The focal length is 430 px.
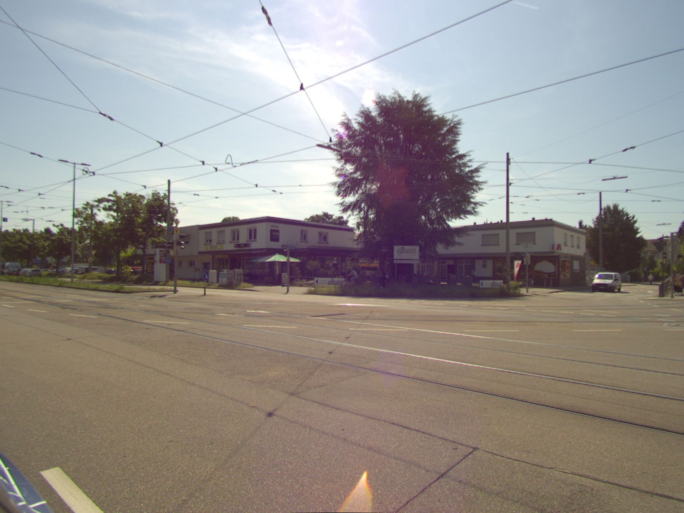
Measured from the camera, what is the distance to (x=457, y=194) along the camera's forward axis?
37403 millimetres

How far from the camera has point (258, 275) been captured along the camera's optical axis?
48.8 meters

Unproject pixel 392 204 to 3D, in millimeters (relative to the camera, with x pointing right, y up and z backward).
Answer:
(4344, 4361, -36698)

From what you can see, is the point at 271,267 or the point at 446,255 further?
the point at 446,255

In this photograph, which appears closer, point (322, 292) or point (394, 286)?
point (322, 292)

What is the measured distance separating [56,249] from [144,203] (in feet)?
110

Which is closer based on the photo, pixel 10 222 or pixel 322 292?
pixel 322 292

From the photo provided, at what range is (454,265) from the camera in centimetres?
5594

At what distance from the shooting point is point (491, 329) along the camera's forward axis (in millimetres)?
11451

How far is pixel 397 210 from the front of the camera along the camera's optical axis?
3822 cm

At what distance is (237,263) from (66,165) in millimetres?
21872

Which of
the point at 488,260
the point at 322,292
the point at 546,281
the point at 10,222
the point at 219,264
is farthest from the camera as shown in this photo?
the point at 219,264

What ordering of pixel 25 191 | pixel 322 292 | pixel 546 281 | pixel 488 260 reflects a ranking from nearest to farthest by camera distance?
1. pixel 25 191
2. pixel 322 292
3. pixel 546 281
4. pixel 488 260

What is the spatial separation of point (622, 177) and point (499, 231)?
19.4 meters

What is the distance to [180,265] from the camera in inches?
2430

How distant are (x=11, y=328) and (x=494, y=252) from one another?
47.7 metres

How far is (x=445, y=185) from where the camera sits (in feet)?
119

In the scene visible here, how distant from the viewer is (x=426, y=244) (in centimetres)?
4328

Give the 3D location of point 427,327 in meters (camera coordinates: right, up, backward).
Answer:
(2.38, -1.90, -11.85)

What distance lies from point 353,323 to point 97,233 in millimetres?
51120

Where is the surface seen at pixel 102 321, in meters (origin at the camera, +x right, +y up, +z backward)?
(-7.27, -1.91, -12.95)

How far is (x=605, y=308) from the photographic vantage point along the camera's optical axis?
1959 centimetres

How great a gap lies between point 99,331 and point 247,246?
120 feet
